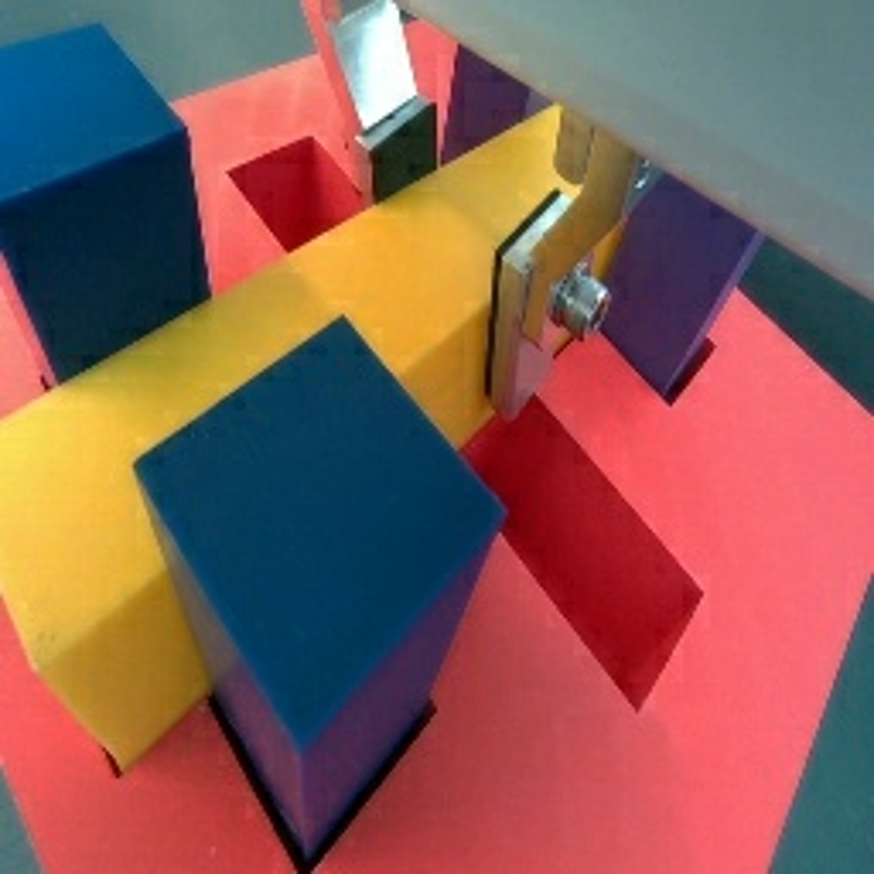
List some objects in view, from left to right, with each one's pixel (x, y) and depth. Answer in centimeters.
- blue rectangular block: [100, 237], 8.4 cm
- blue rectangular block: [326, 544], 5.6 cm
- purple rectangular block: [486, 100], 17.0 cm
- purple rectangular block: [681, 254], 14.3 cm

